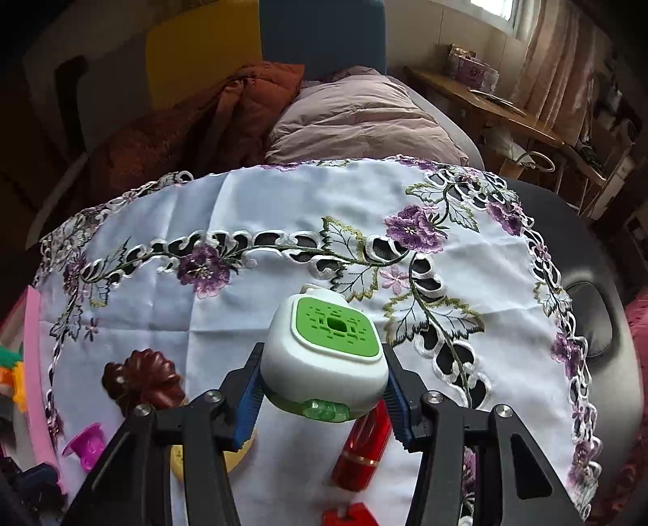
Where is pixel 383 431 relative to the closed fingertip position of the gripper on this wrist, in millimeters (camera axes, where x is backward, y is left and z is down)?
(-2, -37, 55)

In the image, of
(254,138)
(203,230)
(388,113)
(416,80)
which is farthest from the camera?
(416,80)

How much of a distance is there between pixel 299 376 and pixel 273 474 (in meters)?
0.111

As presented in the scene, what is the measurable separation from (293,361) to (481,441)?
0.077 metres

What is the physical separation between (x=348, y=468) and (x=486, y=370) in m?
0.135

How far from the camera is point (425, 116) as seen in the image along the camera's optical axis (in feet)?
1.177

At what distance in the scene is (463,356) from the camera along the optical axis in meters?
0.172

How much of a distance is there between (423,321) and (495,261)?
120 millimetres

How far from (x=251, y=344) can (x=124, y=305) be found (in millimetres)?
146

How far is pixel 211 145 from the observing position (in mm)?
404

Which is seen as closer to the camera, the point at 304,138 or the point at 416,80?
the point at 304,138

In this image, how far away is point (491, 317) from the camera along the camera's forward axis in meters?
0.187

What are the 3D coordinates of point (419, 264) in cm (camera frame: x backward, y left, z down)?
(-21.5, -8.9, -1.7)

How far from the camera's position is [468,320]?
0.188 m

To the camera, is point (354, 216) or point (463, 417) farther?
point (354, 216)

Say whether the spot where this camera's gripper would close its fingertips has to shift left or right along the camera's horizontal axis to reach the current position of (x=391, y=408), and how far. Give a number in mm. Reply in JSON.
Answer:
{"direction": "right", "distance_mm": 26}

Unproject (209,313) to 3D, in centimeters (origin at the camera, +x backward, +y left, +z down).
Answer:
(-19.1, 9.3, 2.5)

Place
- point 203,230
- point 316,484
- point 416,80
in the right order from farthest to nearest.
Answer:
point 416,80, point 203,230, point 316,484

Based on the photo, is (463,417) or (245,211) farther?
(245,211)

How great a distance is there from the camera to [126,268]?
213 mm

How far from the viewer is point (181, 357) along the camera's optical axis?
0.562 ft

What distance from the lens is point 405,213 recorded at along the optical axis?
0.247 meters

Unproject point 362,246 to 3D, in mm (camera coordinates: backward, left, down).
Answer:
(-225, -37, -34)

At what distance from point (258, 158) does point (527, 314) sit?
487 mm

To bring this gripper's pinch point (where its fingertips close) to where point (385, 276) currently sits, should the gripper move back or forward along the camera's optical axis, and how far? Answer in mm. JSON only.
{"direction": "forward", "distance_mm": 81}

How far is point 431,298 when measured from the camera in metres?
0.200

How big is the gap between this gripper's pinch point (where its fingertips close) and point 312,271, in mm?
95
